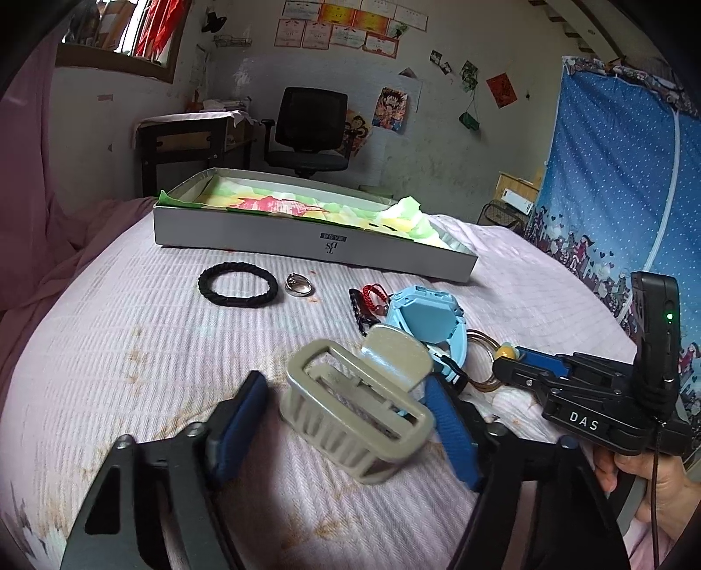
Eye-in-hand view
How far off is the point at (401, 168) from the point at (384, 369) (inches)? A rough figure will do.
Estimated: 94 inches.
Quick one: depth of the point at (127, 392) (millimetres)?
Roughly 90 millimetres.
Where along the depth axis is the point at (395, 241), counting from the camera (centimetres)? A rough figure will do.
Maybe 25 centimetres.
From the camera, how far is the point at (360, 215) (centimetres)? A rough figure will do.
43 centimetres.
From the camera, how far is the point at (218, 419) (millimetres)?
I'd say 75 millimetres.
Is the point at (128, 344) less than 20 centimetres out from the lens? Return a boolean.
true
